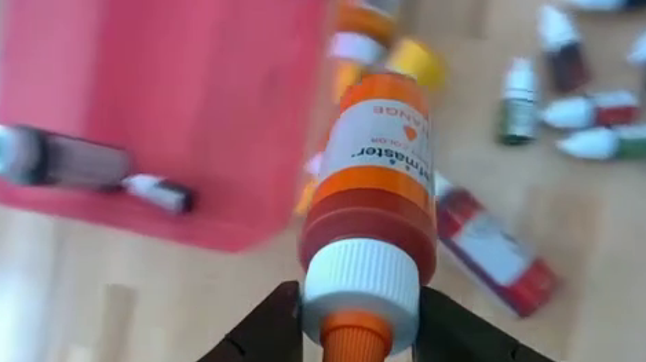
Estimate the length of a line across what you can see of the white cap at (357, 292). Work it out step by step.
Real size ≈ 2.4 cm
Opposite edges: (304, 286), (417, 300)
Apparent size = sqrt((417 - 304)^2 + (300 - 286)^2) = 114 px
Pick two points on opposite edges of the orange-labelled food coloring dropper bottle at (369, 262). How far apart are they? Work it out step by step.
Real size ≈ 3.1 cm
Opposite edges: (302, 262), (434, 262)
Apparent size = 434 - 302 = 132 px
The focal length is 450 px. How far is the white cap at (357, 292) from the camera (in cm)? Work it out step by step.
Distance from the camera = focal length * real size / apparent size = 450 * 2.4 / 114 = 9.5 cm
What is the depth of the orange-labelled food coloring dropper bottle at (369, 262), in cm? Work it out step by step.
Distance from the camera = focal length * real size / apparent size = 450 * 3.1 / 132 = 10.6 cm
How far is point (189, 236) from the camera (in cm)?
30.9
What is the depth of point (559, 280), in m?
0.26
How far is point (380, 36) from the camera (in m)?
0.26
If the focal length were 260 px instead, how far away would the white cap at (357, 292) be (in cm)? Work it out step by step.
Distance from the camera = focal length * real size / apparent size = 260 * 2.4 / 114 = 5.5 cm
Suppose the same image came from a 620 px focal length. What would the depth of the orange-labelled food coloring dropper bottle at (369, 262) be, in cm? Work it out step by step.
Distance from the camera = focal length * real size / apparent size = 620 * 3.1 / 132 = 14.6 cm
